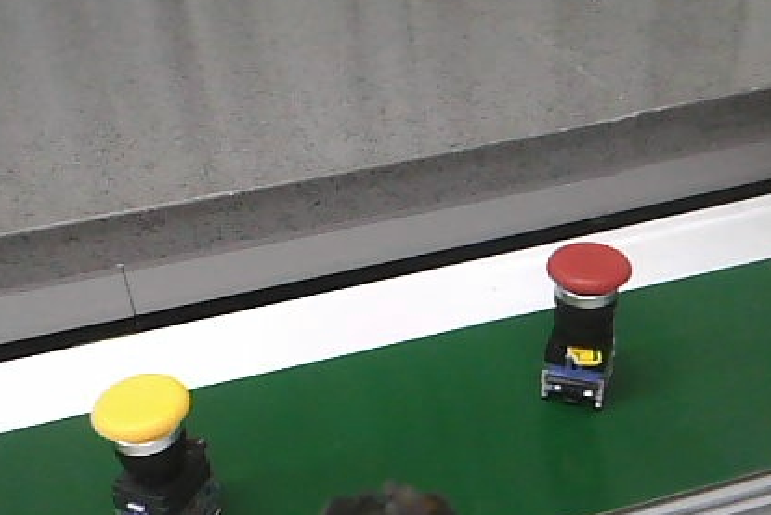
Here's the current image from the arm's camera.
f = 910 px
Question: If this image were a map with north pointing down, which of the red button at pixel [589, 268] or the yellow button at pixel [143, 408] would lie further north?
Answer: The yellow button.

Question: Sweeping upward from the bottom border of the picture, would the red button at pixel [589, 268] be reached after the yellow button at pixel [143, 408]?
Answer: Yes.

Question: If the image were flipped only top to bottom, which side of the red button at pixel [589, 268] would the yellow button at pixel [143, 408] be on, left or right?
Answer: Left.

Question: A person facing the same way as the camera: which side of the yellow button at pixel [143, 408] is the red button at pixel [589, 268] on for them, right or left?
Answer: Right.

